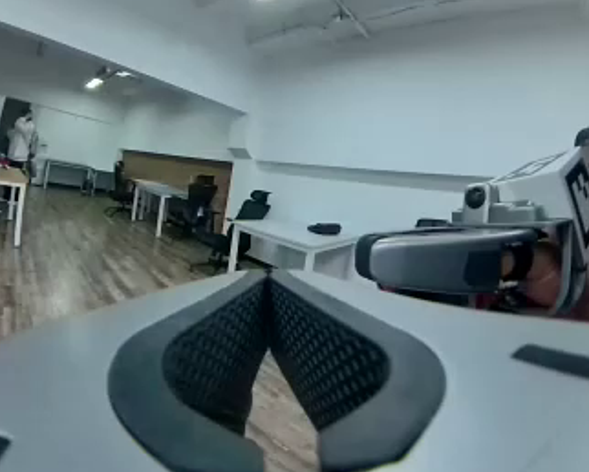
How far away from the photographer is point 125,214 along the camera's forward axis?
5011mm

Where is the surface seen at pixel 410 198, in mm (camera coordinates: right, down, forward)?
(1170, -329, 2721)

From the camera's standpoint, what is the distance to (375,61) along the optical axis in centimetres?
261.8

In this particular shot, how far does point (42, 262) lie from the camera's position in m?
2.222

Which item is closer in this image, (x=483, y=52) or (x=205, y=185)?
(x=483, y=52)

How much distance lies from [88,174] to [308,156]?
549.9cm

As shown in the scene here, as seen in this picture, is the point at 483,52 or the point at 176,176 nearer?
the point at 483,52

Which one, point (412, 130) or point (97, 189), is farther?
point (97, 189)

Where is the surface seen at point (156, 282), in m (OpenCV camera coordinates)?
(-1.373, 0.537, 2.713)

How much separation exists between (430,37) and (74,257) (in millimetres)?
4567

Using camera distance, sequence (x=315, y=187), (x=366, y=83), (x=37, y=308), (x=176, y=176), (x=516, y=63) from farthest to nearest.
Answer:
(x=176, y=176), (x=315, y=187), (x=366, y=83), (x=516, y=63), (x=37, y=308)

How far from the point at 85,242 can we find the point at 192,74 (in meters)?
2.597

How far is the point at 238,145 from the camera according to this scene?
12.056ft

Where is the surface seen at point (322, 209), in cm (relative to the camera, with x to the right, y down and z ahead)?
(33.5, -30.3, 328.8)

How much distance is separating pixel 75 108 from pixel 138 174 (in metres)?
2.097

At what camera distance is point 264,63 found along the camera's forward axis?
345.0 cm

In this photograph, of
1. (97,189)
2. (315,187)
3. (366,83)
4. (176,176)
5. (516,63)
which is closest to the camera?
(516,63)

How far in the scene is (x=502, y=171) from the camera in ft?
7.122

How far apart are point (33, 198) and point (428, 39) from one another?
7001mm

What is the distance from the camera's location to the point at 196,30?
249.8 centimetres

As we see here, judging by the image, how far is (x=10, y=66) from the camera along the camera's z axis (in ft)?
10.172

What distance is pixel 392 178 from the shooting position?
2800mm

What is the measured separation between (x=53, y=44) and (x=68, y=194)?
497.3cm
